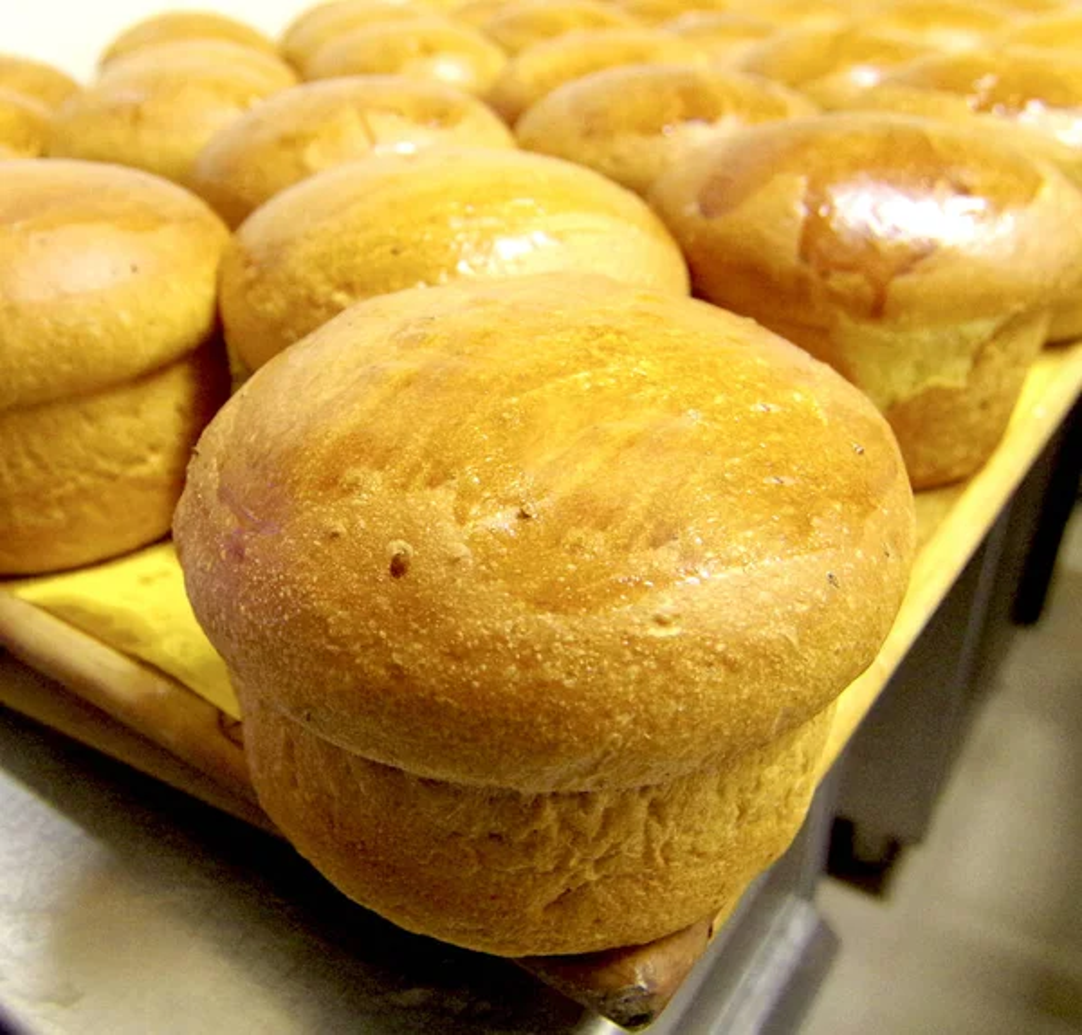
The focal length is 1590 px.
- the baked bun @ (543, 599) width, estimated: 0.118m
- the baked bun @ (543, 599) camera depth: 0.251m
